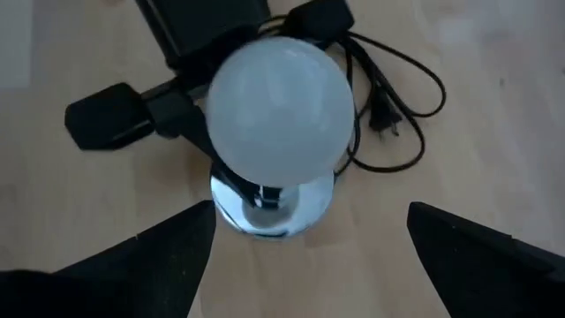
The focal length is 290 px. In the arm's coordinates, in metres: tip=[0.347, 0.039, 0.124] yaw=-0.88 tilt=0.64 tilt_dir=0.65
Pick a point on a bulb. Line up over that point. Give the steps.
Bulb: pixel (279, 107)
Going straight down, the gripper lands at: (293, 225)
Error right in the picture ≈ -0.013 m
Error up in the picture ≈ 0.036 m
Picture right, in the arm's axes = (cos(yaw), sin(yaw)) = (cos(-0.88), sin(-0.88)) = (0.637, -0.771)
Picture up, in the arm's axes = (-sin(yaw), cos(yaw)) = (0.771, 0.637)
Move = error right × picture right + error up × picture up = -0.013 × (0.637, -0.771) + 0.036 × (0.771, 0.637) = (0.019, 0.033) m
New position = tip + move = (0.347, 0.039) + (0.019, 0.033) = (0.366, 0.072) m
Distance to move = √(0.019² + 0.033²) = 0.038 m
Lined up to begin with (within 0.02 m)? 0.038 ≥ 0.02, so no
